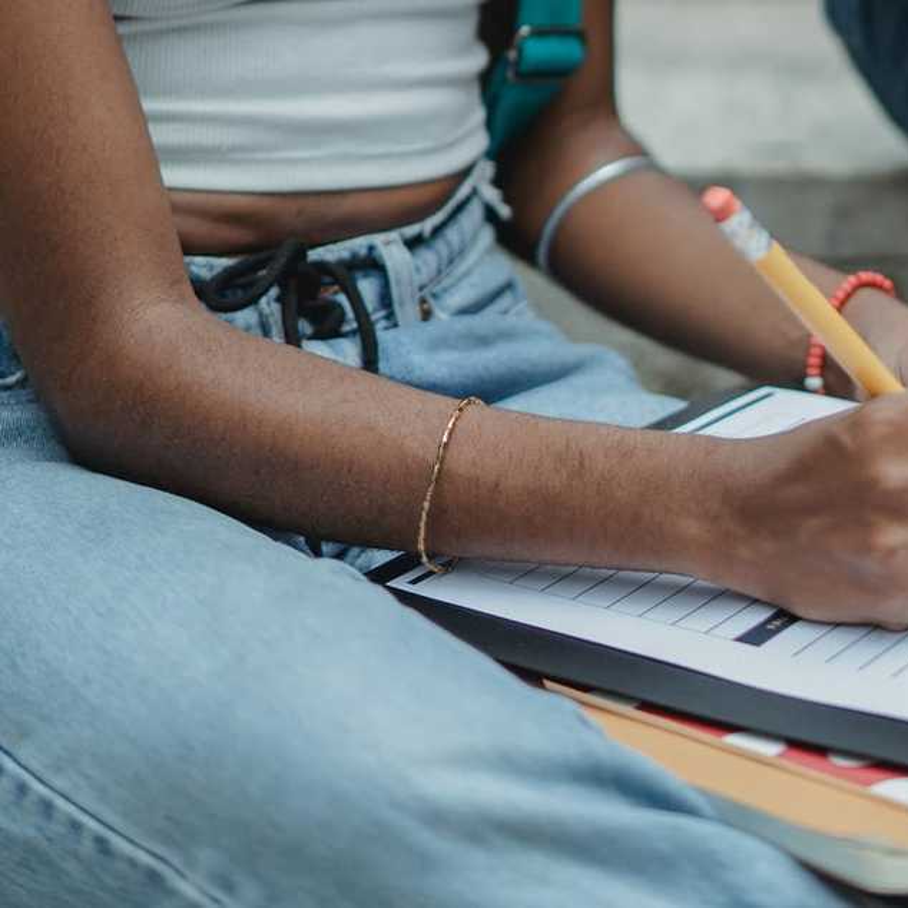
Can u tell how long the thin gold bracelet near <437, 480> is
Best guess, 5.9 cm.
